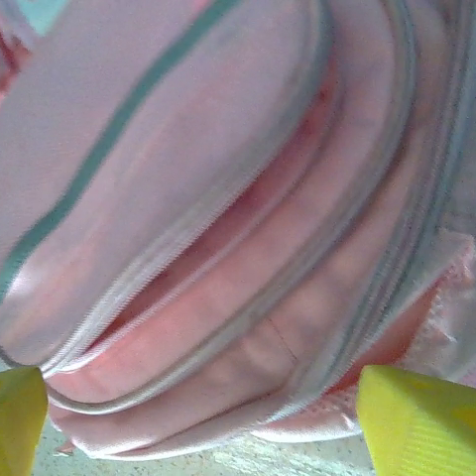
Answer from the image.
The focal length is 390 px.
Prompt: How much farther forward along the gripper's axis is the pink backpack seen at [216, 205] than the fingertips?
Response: 6.6 cm ahead.

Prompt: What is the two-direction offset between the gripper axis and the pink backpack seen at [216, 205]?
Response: Move 0.6 cm right and 2.1 cm up.

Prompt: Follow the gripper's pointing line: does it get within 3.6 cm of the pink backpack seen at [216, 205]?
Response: yes

